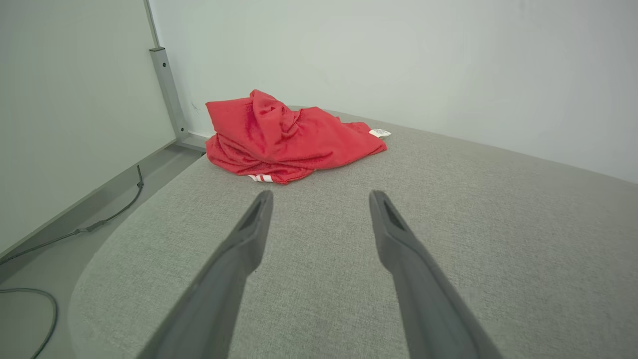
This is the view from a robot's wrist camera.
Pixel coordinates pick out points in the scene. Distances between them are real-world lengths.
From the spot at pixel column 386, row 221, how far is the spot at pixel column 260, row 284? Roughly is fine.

They're about 17 cm apart.

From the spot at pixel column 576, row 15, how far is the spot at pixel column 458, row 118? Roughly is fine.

They're about 28 cm apart.

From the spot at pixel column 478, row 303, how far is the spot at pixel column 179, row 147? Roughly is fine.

They're about 100 cm apart.

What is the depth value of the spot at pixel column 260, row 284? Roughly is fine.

Somewhere near 22 cm.

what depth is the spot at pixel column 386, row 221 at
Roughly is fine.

It's about 8 cm away.

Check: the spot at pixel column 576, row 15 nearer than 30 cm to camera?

no

